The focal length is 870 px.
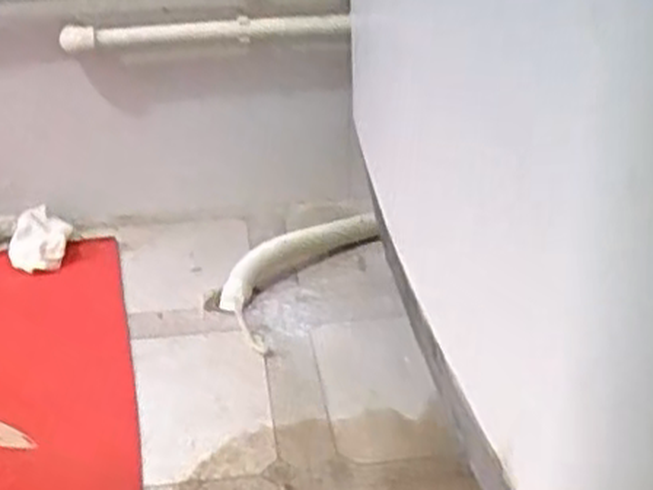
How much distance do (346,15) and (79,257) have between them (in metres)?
0.495

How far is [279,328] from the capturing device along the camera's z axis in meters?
1.040

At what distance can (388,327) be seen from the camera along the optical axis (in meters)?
0.999

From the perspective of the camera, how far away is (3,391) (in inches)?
35.85

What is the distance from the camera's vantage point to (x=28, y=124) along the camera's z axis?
1276mm

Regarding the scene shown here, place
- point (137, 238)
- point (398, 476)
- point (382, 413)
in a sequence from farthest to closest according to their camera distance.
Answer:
point (137, 238)
point (382, 413)
point (398, 476)

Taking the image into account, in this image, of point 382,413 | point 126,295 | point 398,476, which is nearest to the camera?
point 398,476

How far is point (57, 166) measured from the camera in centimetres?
128.9

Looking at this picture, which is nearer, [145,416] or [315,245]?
[145,416]

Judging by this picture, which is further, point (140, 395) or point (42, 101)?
point (42, 101)

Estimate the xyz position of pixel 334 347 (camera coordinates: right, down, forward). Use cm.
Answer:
(0.9, 11.7, 99.7)

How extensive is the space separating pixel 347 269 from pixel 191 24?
41.6cm

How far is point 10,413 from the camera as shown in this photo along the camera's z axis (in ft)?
2.846

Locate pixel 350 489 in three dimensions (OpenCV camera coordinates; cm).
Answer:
(2.2, 22.1, 79.1)

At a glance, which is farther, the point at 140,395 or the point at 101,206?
the point at 101,206

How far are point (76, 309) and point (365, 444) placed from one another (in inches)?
17.20

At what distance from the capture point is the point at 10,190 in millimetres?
1308

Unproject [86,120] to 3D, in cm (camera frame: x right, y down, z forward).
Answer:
(-34.5, -17.9, 125.1)

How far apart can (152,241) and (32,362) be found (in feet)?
0.936

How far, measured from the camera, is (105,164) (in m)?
1.278

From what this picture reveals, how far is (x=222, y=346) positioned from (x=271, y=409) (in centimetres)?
12.7

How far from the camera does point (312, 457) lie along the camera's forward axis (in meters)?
0.823

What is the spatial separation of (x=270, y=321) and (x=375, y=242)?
0.689 feet
